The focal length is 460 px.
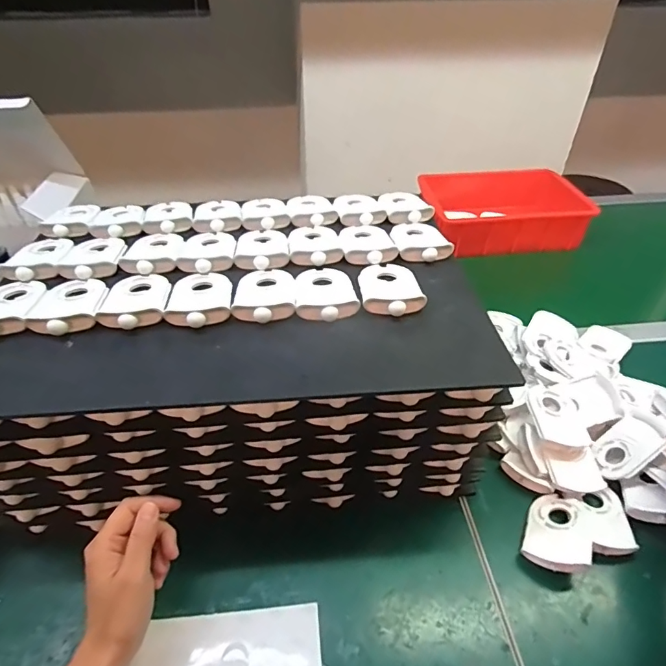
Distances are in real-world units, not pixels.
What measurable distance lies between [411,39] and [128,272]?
1.058 meters

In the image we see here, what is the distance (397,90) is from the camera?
4.152 ft

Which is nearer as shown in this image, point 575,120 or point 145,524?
point 145,524

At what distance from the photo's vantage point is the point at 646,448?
0.491 meters

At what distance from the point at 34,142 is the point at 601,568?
1.062 metres

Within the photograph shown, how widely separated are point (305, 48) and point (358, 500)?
1.054 metres

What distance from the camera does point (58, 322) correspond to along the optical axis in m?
0.395

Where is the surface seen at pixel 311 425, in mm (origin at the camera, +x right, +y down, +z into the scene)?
(-18, 79, 393)

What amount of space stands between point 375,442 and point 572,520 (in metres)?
0.224

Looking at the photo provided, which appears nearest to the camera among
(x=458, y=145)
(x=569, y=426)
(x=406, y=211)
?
(x=569, y=426)

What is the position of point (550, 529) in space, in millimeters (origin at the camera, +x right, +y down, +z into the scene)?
(217, 197, 459)

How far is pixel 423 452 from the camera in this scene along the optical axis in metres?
0.442

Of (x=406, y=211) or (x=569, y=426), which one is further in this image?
(x=406, y=211)

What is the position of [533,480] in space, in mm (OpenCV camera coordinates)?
(218, 161, 499)

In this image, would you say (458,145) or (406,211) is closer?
(406,211)

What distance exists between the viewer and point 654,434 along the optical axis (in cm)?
49.4

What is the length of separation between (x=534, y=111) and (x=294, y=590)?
1358 mm

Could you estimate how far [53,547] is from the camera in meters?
0.440

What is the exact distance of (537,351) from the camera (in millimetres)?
596

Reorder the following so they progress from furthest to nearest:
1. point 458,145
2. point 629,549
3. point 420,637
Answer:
point 458,145 > point 629,549 > point 420,637

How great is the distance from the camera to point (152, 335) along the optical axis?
0.410 m

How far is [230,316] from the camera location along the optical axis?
1.401 feet

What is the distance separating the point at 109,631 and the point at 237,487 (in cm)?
15.1
